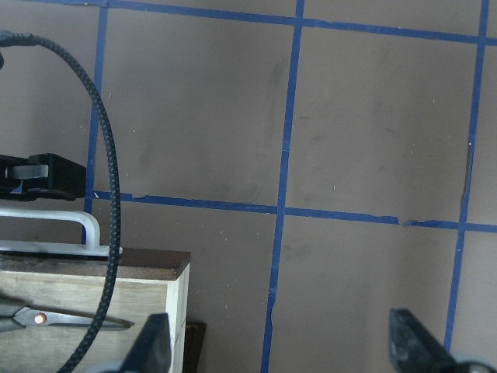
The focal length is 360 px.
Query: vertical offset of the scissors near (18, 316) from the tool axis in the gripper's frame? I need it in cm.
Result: down 8.1
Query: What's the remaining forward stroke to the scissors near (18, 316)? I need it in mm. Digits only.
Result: 165
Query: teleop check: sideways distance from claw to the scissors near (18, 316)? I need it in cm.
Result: left 23.1
